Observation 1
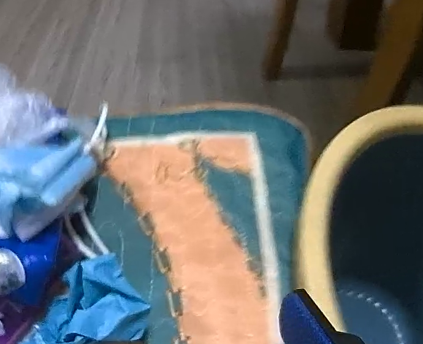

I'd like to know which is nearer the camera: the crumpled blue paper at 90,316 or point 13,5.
The crumpled blue paper at 90,316.
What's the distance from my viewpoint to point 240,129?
Around 11 inches.
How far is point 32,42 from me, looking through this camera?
Around 32 inches.
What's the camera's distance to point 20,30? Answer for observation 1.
Around 34 inches.
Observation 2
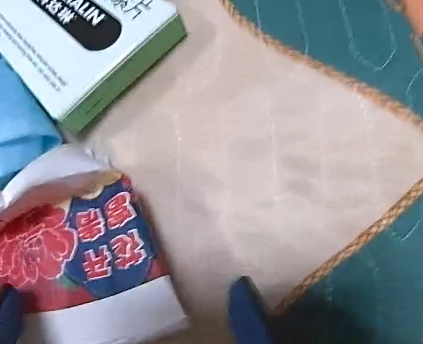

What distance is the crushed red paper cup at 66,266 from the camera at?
Around 5 inches.
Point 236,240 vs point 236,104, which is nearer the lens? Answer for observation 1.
Point 236,240.
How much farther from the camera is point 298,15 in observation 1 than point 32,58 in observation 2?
30 inches.
